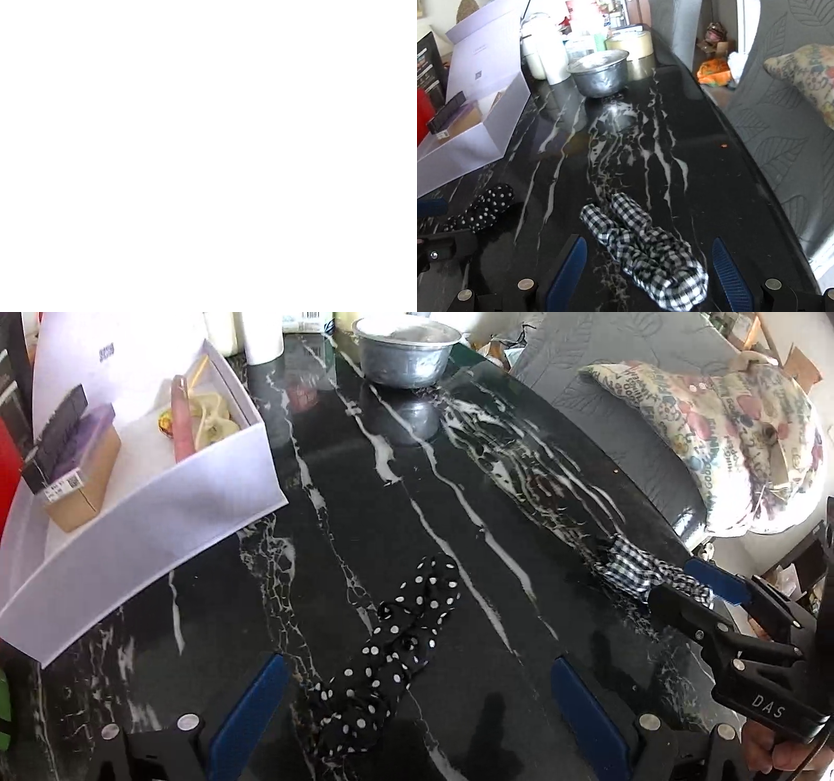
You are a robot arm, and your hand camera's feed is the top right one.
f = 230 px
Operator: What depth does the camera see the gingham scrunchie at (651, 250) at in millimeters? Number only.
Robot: 123
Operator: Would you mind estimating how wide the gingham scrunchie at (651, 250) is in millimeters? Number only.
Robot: 35
